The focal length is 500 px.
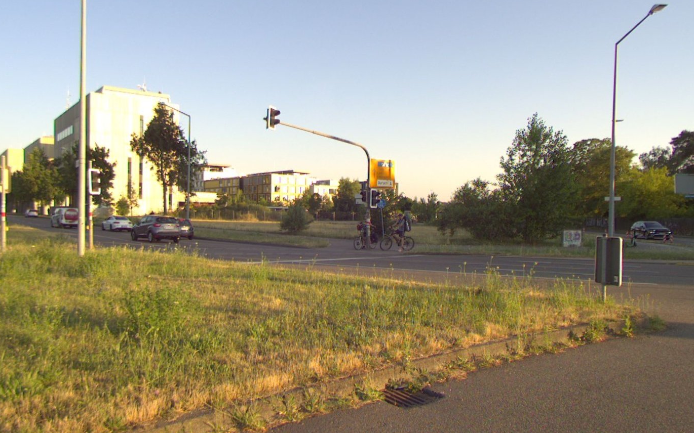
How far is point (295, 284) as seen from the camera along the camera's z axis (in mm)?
9113

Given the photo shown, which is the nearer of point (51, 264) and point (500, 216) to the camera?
point (51, 264)

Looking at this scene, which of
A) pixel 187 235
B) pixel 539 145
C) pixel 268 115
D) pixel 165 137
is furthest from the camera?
pixel 165 137

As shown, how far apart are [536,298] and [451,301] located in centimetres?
133

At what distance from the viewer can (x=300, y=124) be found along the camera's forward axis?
2314 cm

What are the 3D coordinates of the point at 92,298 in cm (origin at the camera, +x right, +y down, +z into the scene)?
(-378, 117, 718)

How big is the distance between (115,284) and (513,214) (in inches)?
1071

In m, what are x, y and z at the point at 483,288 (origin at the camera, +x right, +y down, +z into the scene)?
(2.34, 1.19, 8.89)

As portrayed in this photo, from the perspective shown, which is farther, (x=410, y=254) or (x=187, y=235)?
(x=187, y=235)

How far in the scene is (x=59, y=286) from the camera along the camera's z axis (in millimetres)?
8336

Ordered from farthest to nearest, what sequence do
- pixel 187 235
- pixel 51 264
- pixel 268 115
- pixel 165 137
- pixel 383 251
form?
pixel 165 137 > pixel 187 235 > pixel 383 251 > pixel 268 115 > pixel 51 264

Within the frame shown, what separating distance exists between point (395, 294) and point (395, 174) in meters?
19.5

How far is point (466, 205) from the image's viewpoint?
34.7 m

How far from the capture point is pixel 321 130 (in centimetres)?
2414

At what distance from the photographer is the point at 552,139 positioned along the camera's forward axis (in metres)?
31.6

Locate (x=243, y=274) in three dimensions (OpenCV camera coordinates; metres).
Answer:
(-2.20, 1.19, 10.50)

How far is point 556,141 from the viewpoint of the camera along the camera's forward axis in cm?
3145

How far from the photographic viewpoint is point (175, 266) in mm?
11750

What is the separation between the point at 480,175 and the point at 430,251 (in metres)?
10.4

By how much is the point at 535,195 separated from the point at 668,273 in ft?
55.2

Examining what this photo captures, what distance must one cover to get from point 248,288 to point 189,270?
2392 mm

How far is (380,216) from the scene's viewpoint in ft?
113

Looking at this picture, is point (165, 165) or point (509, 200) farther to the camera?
point (165, 165)
